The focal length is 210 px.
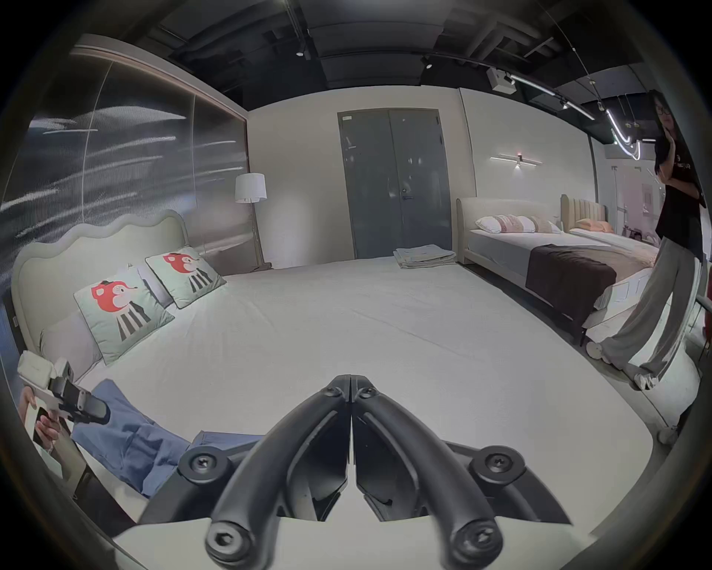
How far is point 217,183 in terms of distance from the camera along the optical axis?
73.92 inches

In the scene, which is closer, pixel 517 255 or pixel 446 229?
pixel 517 255

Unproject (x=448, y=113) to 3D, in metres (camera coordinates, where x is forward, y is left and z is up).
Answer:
(2.196, -1.352, 2.518)

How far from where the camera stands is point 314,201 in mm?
2718

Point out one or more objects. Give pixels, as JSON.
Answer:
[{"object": "T-shirt", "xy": [134, 440]}, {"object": "standing person", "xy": [665, 238]}]

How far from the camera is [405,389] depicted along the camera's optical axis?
0.34 metres

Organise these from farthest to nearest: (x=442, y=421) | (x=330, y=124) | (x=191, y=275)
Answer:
(x=330, y=124) > (x=191, y=275) > (x=442, y=421)

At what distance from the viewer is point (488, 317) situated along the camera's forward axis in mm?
521

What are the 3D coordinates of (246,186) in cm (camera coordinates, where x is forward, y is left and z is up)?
(191.5, 118.6, 107.8)

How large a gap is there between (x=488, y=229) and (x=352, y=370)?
2623 mm

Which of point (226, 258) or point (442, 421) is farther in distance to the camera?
point (226, 258)

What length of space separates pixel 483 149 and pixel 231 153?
11.583ft

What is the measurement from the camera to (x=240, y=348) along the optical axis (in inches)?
20.24

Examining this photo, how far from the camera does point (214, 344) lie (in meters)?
0.54

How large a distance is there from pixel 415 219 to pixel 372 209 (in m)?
0.62

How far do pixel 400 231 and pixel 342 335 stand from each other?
2.55 metres

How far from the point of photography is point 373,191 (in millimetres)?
2666

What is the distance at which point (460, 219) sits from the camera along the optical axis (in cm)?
261.8
